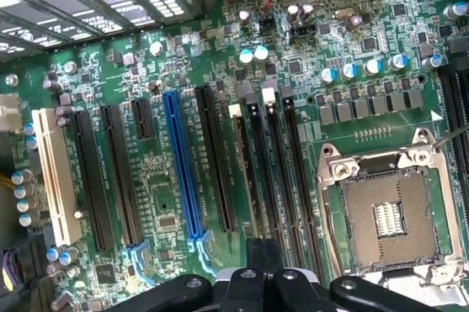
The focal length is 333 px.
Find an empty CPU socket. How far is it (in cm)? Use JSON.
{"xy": [387, 211], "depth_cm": 19.9}
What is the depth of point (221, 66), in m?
0.208
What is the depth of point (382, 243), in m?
0.199
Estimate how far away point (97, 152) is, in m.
0.215
